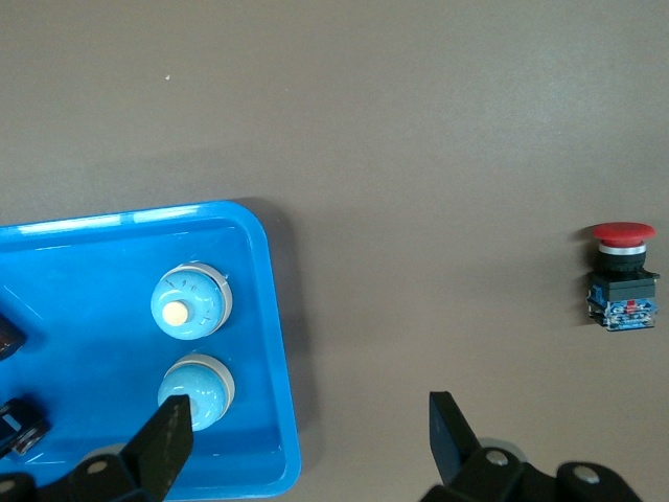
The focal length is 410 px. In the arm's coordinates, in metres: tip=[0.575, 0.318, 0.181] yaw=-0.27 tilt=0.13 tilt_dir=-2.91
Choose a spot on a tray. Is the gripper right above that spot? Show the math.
Tray: at (79, 277)
Going straight down, the gripper lands at: (346, 284)
Gap right in the picture ≈ -0.241 m
Gap up in the picture ≈ 0.004 m
Picture right, in the arm's axes = (cos(yaw), sin(yaw)) = (cos(-0.27), sin(-0.27)) = (0.964, -0.267)
Picture up, in the arm's axes = (-sin(yaw), cos(yaw)) = (0.267, 0.964)
Move = gap right × picture right + gap up × picture up = -0.241 × (0.964, -0.267) + 0.004 × (0.267, 0.964) = (-0.231, 0.068) m
Goal = tip + move = (0.575, 0.318) + (-0.231, 0.068) = (0.344, 0.386) m
Length of the move = √((-0.231)² + 0.068²) = 0.241 m
Lined up (within 0.02 m)? 0.241 ≥ 0.02, so no
